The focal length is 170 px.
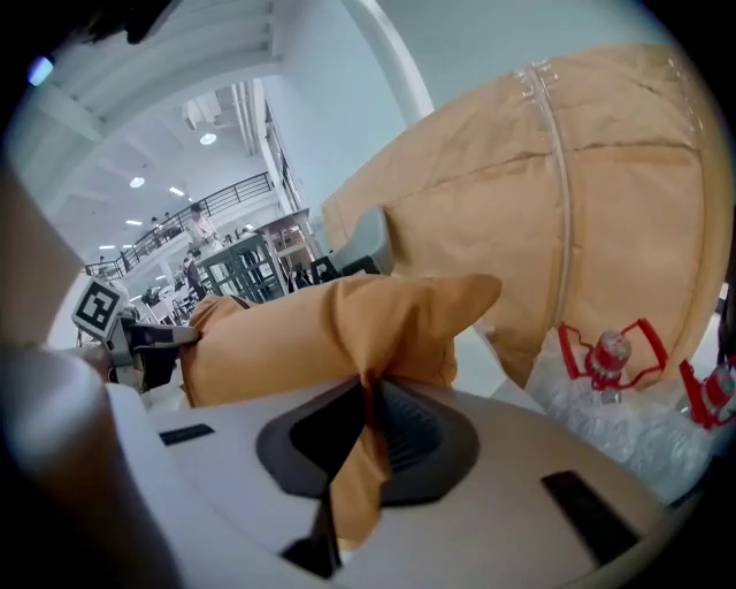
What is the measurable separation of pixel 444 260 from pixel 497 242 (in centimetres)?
21.9

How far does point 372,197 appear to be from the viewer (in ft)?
2.631

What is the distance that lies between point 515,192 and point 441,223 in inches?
10.43

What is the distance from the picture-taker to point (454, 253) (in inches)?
22.18

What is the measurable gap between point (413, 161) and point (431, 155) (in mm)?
82

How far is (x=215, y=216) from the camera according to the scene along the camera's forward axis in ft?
15.248

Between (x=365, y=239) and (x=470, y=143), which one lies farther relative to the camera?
(x=365, y=239)

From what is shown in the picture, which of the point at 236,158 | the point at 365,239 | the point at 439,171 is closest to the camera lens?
the point at 439,171

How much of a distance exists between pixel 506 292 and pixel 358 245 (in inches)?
27.75

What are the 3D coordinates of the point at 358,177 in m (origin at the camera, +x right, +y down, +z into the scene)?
(-0.058, -0.589, 0.827)

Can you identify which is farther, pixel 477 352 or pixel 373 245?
pixel 373 245

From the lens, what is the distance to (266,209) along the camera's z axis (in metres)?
5.668

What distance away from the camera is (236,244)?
5.396 feet

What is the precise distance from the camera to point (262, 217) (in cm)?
566.8

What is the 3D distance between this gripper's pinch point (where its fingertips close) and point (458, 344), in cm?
22.7

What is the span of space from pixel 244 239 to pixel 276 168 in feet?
16.709

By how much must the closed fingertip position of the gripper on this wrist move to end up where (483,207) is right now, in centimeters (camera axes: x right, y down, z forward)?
(32.3, -27.8, 29.7)

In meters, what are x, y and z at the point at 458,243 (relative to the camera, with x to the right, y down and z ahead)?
(0.297, -0.152, 0.532)

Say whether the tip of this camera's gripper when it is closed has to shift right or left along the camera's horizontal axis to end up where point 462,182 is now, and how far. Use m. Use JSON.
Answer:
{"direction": "right", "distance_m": 0.275}

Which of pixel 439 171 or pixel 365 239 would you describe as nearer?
pixel 439 171

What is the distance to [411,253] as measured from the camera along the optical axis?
76.1cm

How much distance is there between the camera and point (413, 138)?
46.1 centimetres

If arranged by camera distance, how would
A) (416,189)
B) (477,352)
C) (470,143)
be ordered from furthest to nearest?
(416,189) → (470,143) → (477,352)

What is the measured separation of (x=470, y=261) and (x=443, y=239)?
0.413 ft

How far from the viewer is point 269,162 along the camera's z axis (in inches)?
184.39

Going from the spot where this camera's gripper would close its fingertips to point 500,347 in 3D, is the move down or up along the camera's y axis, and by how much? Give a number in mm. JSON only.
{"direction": "down", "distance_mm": 155}

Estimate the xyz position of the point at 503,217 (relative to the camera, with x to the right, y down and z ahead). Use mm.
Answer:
(351, -186, 370)
